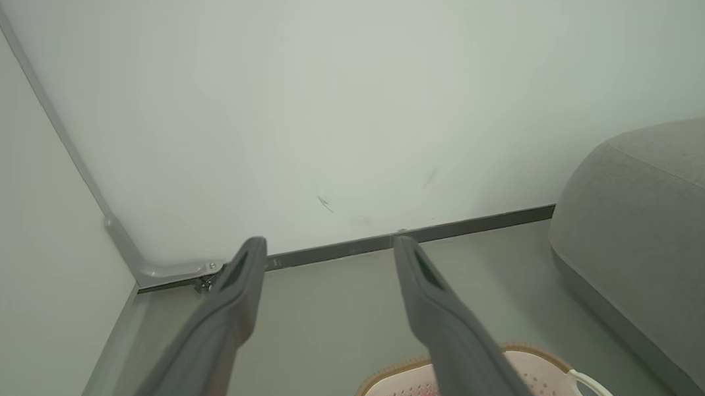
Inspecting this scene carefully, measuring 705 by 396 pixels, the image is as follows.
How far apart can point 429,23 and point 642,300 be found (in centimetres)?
60.6

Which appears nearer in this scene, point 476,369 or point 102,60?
point 476,369

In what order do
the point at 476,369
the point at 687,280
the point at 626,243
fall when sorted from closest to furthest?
the point at 476,369 < the point at 687,280 < the point at 626,243

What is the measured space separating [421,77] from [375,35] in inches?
5.12

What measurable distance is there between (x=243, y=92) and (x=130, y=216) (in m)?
0.413

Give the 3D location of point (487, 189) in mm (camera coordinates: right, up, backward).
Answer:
(357, 21, -867)

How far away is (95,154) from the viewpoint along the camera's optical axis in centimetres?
66.5

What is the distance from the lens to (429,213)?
0.875m

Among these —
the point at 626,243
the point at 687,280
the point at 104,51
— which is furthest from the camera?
the point at 104,51

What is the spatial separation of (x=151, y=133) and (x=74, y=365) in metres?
0.468

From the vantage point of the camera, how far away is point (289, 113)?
69.6 cm

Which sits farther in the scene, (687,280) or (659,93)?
(659,93)

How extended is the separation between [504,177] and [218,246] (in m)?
0.772

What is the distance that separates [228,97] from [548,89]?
0.710 meters

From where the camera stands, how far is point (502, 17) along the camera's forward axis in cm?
67.0

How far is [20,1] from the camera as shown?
21.01 inches

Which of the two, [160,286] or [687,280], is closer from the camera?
[687,280]

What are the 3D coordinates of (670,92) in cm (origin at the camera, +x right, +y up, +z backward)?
(78.4, 26.1, -80.2)

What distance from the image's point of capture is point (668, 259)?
434 mm

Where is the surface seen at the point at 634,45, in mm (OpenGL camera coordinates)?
(626, 339, -732)

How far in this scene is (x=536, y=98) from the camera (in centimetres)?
76.3

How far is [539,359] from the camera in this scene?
1.395 ft

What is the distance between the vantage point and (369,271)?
2.720 ft
